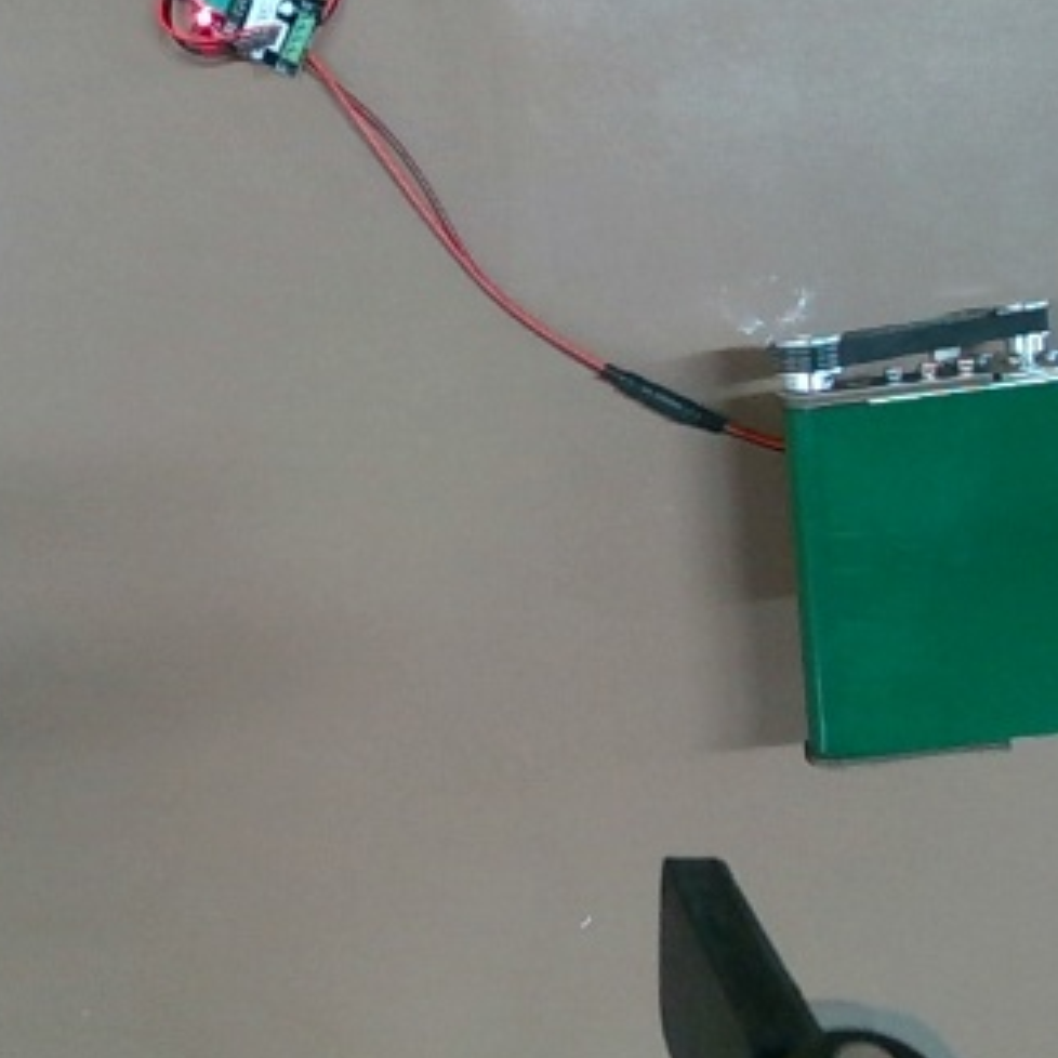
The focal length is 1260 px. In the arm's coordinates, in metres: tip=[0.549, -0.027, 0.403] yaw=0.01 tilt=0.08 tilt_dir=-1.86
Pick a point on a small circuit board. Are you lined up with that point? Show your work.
Small circuit board: at (261, 11)
Spot straight below the gripper: (375, 407)
Gap right in the image ≈ -0.044 m
Gap up in the image ≈ 0.172 m
Image right, in the arm's axes = (cos(yaw), sin(yaw)) = (cos(0.01), sin(0.01)) = (1.000, 0.010)
Image up, in the arm's axes = (-sin(yaw), cos(yaw)) = (-0.010, 1.000)
Move = gap right × image right + gap up × image up = -0.044 × (1.000, 0.010) + 0.172 × (-0.010, 1.000) = (-0.046, 0.172) m
Goal = tip + move = (0.549, -0.027) + (-0.046, 0.172) = (0.503, 0.145) m
Distance to move = √((-0.046)² + 0.172²) = 0.178 m
Lined up (within 0.02 m)? 0.178 ≥ 0.02, so no
